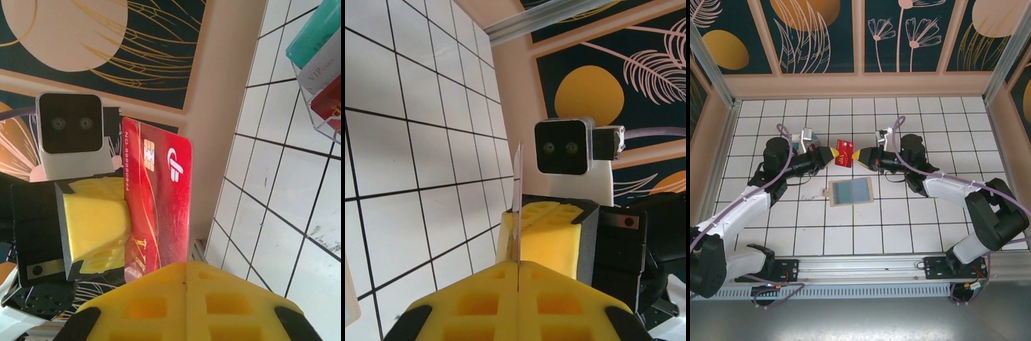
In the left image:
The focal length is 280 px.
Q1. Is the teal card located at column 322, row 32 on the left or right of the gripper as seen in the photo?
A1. right

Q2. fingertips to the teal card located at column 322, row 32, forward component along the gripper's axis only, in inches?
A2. 9.6

